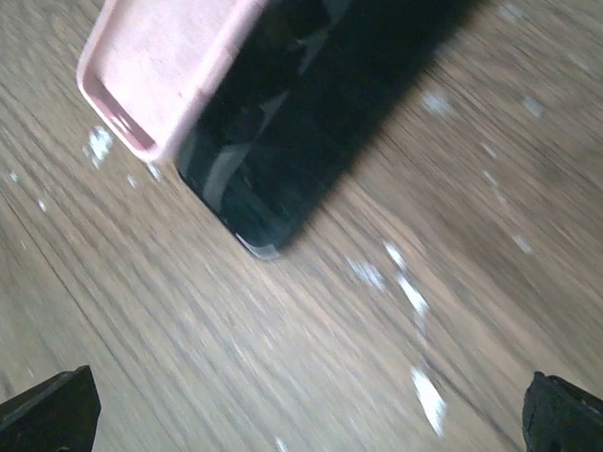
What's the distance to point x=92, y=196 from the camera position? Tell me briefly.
Along the camera's viewing axis, point x=92, y=196 is 239 mm out.
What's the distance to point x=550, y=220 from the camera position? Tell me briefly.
The camera is separated from point x=550, y=220 by 140 mm.
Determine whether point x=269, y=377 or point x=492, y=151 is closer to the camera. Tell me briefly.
Comparing point x=269, y=377 and point x=492, y=151, the smaller distance from the camera belongs to point x=492, y=151.
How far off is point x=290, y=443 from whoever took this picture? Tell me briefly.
The camera sees point x=290, y=443 at a depth of 183 mm.
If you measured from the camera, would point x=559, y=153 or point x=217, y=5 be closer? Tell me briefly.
In the depth comparison of point x=559, y=153 and point x=217, y=5, the closer one is point x=559, y=153.
